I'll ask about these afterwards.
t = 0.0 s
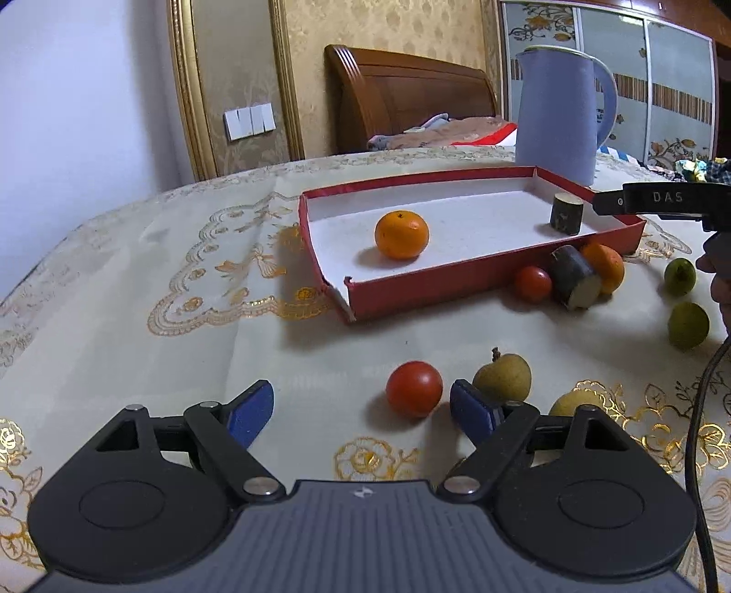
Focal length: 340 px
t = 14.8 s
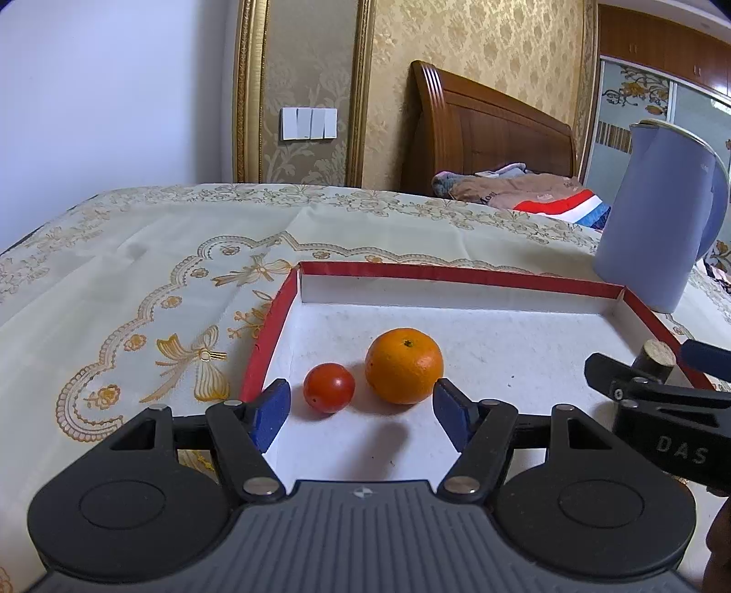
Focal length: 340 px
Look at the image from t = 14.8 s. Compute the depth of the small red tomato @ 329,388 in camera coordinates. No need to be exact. It's 17 cm away.
